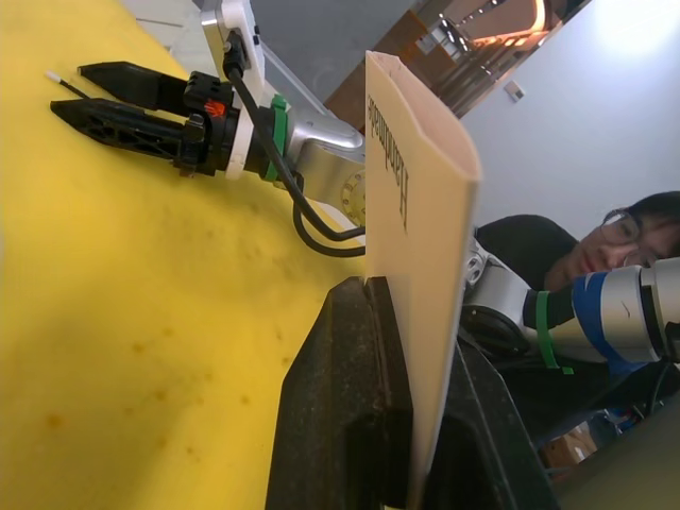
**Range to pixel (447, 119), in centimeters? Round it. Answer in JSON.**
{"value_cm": 6}

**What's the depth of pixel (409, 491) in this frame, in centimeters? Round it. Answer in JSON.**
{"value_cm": 6}

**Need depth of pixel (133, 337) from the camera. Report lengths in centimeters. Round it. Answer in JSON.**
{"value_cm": 20}

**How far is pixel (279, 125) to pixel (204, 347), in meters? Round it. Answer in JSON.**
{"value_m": 0.16}

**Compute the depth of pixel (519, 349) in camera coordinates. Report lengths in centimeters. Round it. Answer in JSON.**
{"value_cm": 33}

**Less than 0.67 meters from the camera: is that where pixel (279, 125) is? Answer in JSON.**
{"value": true}

